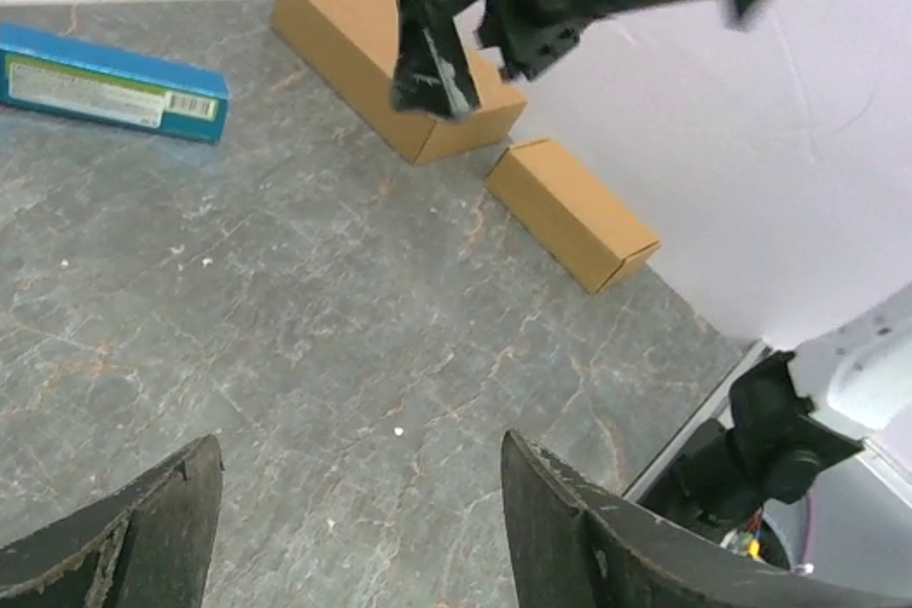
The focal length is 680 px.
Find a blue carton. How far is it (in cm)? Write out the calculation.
Pixel: (44, 71)
Opposite edges: (101, 122), (115, 49)
Apparent size = √((115 - 101)² + (122 - 49)²) = 74 px
True size ≈ 6.1 cm
Depth = focal length · true size / apparent size = 680 · 6.1 / 74 = 56.1 cm
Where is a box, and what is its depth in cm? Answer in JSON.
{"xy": [590, 232], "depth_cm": 70.5}
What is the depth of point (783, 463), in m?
0.49
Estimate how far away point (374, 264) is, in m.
0.62
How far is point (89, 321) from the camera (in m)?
0.47
